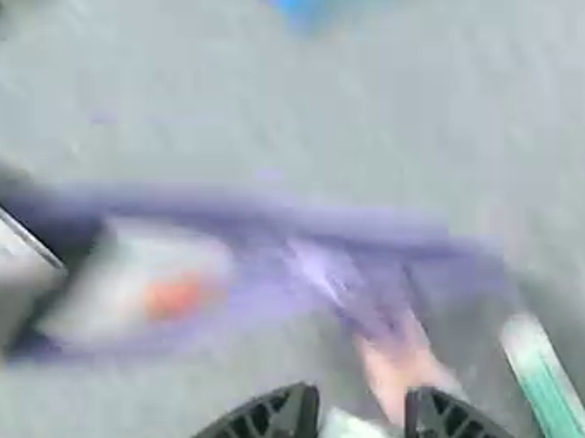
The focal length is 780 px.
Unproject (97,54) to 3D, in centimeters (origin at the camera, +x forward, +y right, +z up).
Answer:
(60.3, -13.9, 11.9)

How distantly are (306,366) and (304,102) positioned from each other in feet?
0.64

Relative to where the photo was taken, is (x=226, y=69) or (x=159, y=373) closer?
(x=159, y=373)

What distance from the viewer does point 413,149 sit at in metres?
0.45

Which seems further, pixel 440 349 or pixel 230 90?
pixel 230 90

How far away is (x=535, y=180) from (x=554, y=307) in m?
0.08

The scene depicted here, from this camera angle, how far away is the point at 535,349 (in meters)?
0.33

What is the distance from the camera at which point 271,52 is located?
0.55 m

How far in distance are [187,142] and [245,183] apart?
6.1 centimetres

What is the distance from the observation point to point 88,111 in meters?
0.56

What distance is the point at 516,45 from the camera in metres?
0.48

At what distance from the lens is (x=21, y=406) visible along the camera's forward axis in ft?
1.33

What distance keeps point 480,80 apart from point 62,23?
0.34 meters

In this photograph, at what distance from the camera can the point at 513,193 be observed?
0.41 m

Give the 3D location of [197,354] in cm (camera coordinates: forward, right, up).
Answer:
(39.7, -4.7, -6.8)

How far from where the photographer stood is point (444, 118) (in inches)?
18.07
